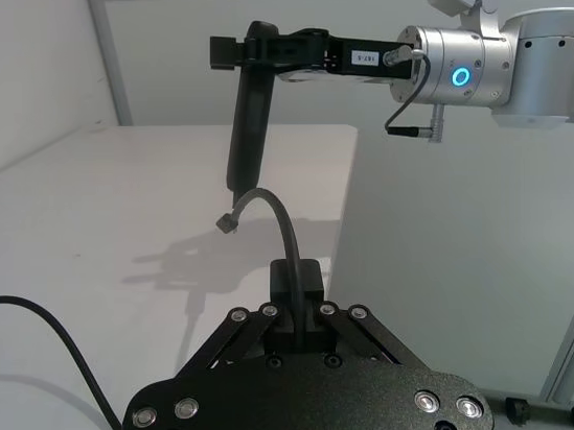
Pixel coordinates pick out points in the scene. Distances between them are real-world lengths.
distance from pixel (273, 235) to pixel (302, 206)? 6.4 cm
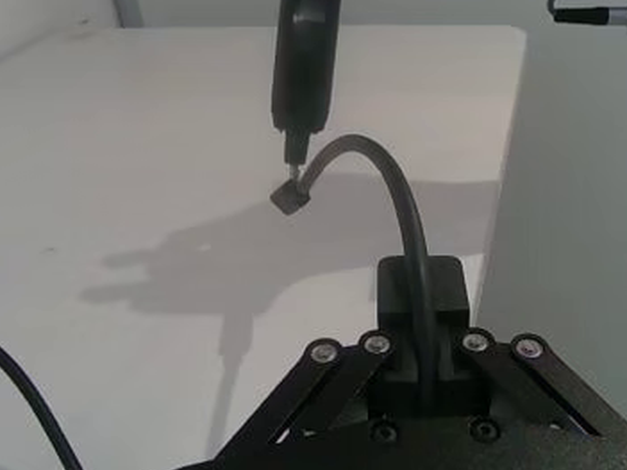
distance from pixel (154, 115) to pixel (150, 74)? 10.3 cm
